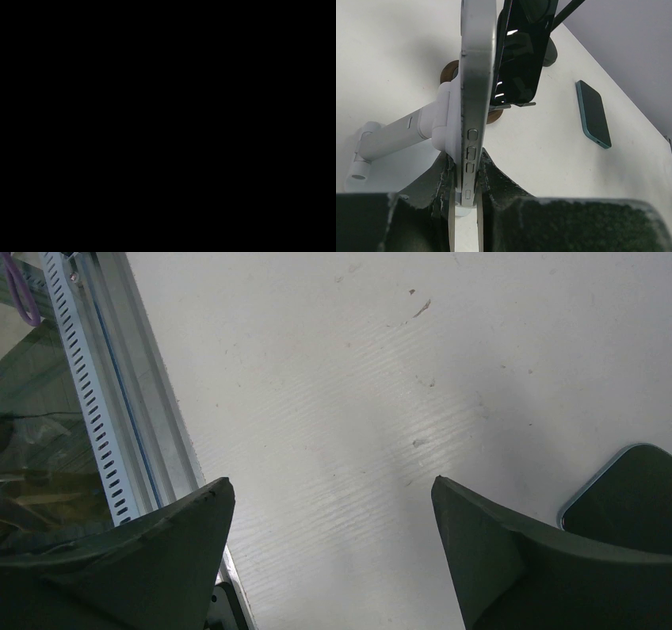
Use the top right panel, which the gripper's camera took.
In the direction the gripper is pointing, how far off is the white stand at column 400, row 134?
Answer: 6 millimeters.
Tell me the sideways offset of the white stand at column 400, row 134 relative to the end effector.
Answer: 41 millimeters to the left.
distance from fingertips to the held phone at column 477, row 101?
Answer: 88 millimeters.
